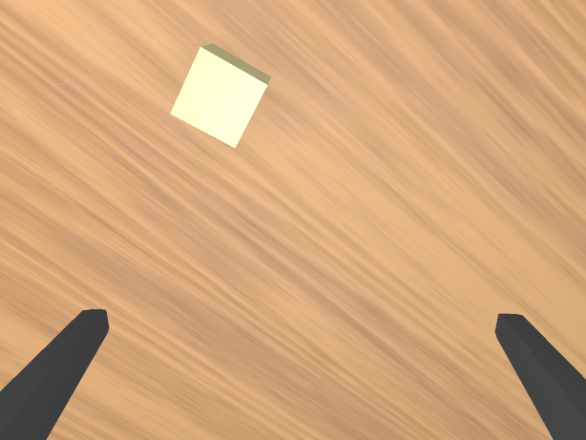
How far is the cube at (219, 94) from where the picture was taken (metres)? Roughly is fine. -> 0.24 m
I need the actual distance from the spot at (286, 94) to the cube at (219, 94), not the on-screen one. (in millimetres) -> 51 mm
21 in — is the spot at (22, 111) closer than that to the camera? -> yes
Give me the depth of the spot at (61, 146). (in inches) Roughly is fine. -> 12 in
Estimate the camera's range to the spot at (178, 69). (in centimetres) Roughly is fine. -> 27 cm
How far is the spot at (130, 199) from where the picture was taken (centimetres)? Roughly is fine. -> 31 cm
